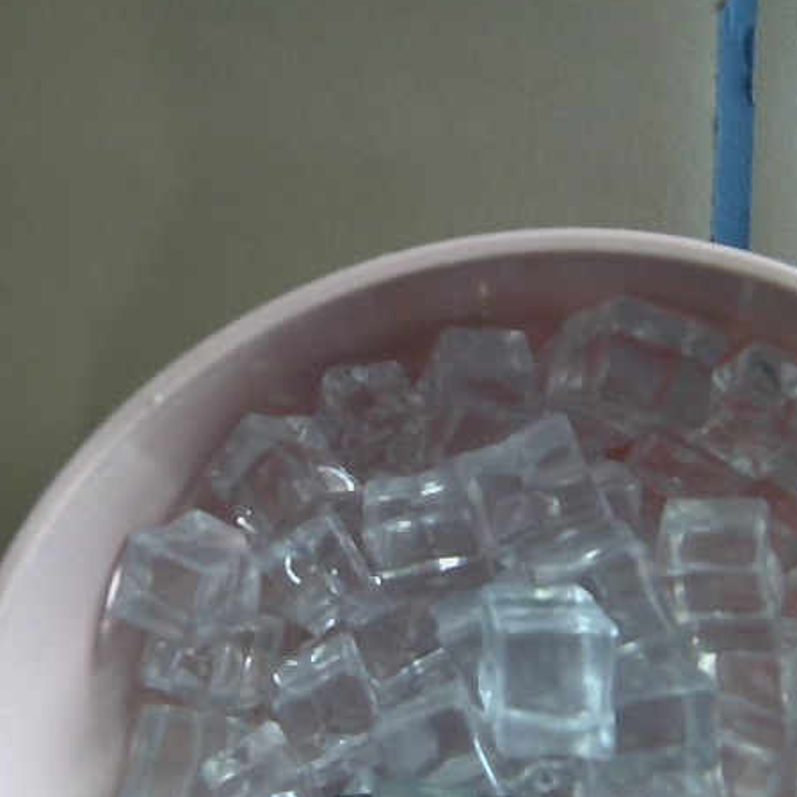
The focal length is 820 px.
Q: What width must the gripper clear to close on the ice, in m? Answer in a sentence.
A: It measures about 0.025 metres.
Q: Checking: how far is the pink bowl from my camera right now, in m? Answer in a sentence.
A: I'd estimate 0.161 metres.
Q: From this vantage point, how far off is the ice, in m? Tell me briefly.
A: Somewhere near 0.145 metres.
